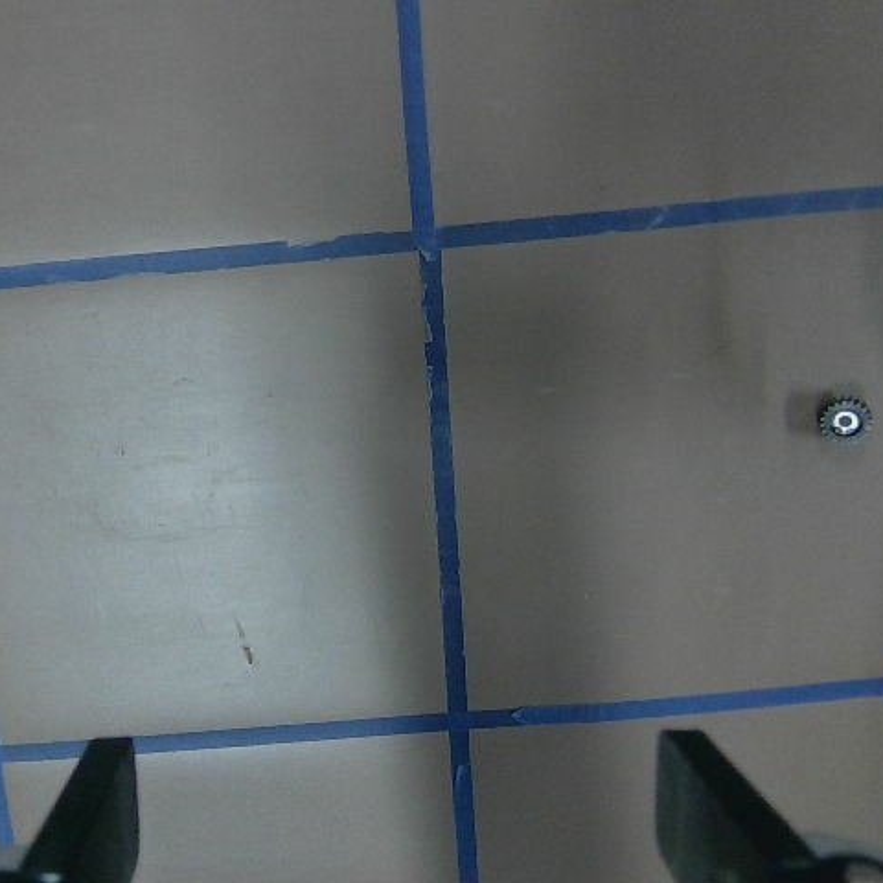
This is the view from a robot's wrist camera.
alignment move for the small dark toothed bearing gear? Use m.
Right: 0.227 m; up: 0.043 m
